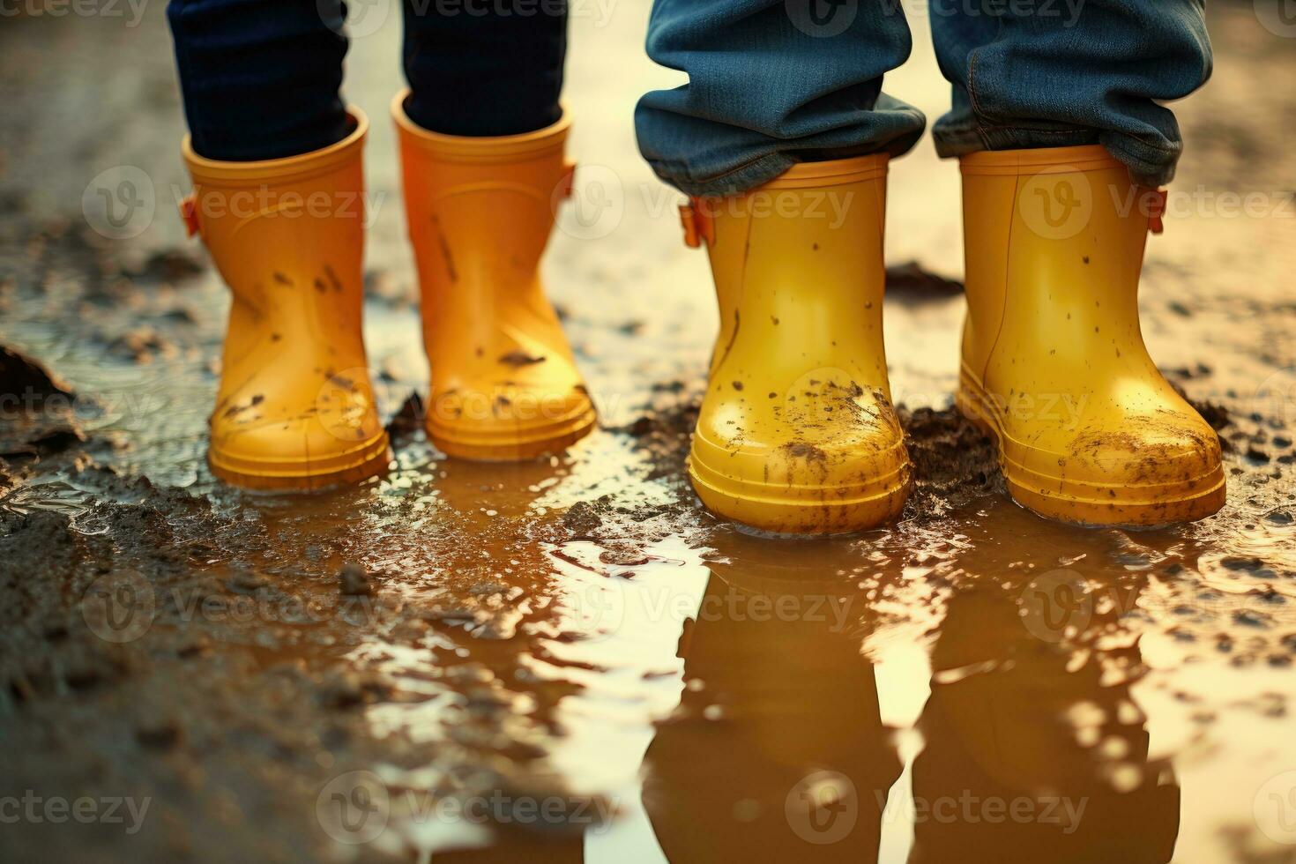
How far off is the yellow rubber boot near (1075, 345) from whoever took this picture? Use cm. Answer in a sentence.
The estimated depth of the yellow rubber boot near (1075, 345) from the camera is 79.7 cm.
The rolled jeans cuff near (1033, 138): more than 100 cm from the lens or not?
No.
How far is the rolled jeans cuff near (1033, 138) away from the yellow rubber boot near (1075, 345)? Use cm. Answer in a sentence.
The 3D distance between the rolled jeans cuff near (1033, 138) and the yellow rubber boot near (1075, 345) comes to 9.2 cm.
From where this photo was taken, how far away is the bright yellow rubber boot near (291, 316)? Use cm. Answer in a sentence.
The z-distance from the camera to the bright yellow rubber boot near (291, 316) is 85.6 cm.
